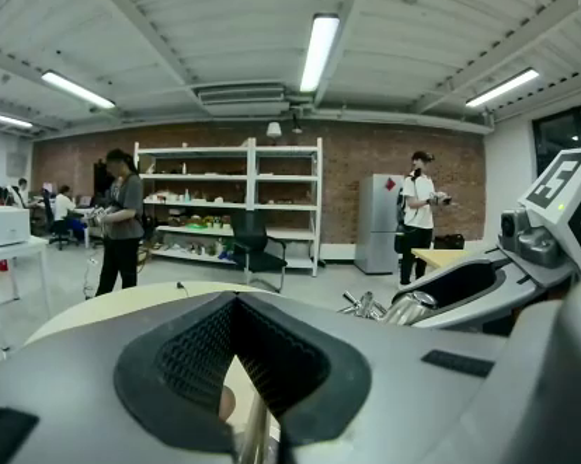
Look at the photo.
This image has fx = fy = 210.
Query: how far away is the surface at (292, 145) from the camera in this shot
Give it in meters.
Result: Along the camera's viewing axis, the surface at (292, 145) is 3.42 meters out.
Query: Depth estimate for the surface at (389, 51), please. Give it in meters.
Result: The surface at (389, 51) is at a depth of 1.93 meters.
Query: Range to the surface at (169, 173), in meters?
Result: In this image, the depth of the surface at (169, 173) is roughly 3.02 meters.
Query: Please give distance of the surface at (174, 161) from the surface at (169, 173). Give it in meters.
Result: The actual distance between the surface at (174, 161) and the surface at (169, 173) is close to 0.34 meters.
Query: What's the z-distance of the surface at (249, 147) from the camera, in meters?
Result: The photo places the surface at (249, 147) at a depth of 2.79 meters.
